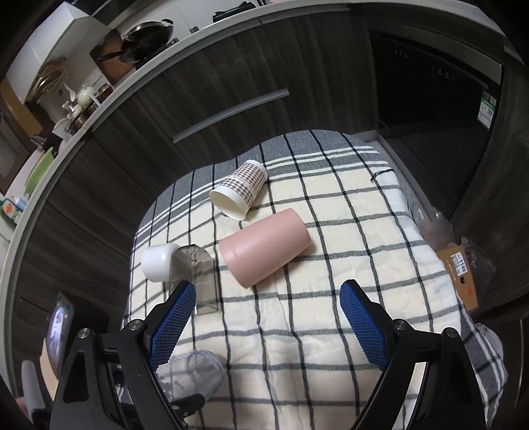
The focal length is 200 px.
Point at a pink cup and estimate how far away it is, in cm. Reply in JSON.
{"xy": [263, 247], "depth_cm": 24.3}
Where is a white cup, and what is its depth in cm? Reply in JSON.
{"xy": [235, 193], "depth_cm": 31.0}
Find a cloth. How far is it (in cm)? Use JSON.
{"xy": [298, 366], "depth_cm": 20.7}
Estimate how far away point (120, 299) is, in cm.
73.9
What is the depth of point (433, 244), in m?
0.493
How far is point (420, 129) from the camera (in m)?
0.506
